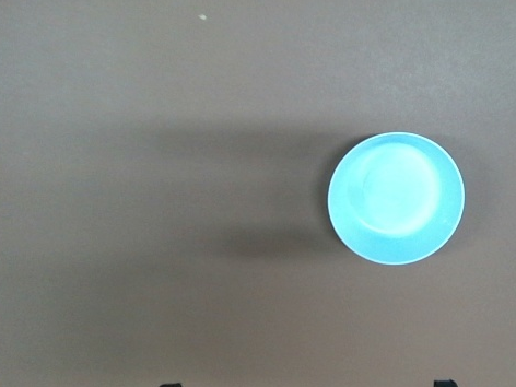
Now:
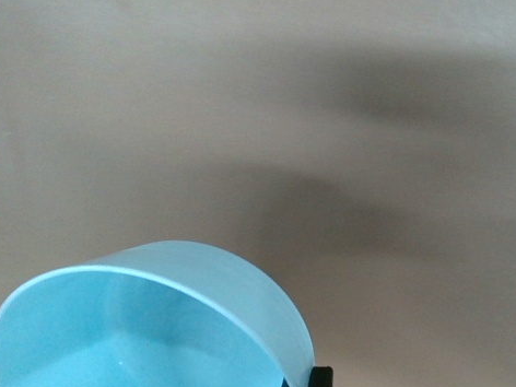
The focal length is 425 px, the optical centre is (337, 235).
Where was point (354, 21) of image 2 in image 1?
[328, 31]
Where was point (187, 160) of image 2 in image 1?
[203, 149]
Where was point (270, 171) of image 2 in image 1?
[275, 146]
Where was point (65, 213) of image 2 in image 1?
[83, 218]
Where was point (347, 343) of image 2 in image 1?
[348, 272]
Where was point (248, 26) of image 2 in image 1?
[250, 41]
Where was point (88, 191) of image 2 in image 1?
[108, 193]
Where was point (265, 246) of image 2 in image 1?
[275, 207]
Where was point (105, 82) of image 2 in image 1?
[126, 96]
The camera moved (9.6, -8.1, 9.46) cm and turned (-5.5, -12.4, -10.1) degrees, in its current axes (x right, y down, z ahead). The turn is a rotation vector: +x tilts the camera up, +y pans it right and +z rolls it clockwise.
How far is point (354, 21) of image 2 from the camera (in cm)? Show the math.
Same point in image 1: (328, 31)
Lens distortion: small
Corrected for the turn = (328, 31) rotated by (5.5, 12.4, 10.1) degrees = (466, -19)
Parallax in x = 466 - 354 = 112 px
Pixels from centre = 466 - 337 = 129 px
Depth = (focal length * move right - pixels from centre * move ahead) / parallax = (425 * 9.6 - 129 * 9.46) / 112 = (4080 - 1220.34) / 112 = 2859.66 / 112 = 25.5 cm
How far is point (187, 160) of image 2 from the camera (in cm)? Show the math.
Same point in image 1: (203, 149)
Lens distortion: small
Corrected for the turn = (203, 149) rotated by (5.5, 12.4, 10.1) degrees = (317, 96)
Parallax in x = 317 - 187 = 130 px
Pixels from centre = 317 - 337 = -20 px
Depth = (focal length * move right - pixels from centre * move ahead) / parallax = (425 * 9.6 - (-20) * 9.46) / 130 = (4080 - (-189.2)) / 130 = 4269.2 / 130 = 32.8 cm
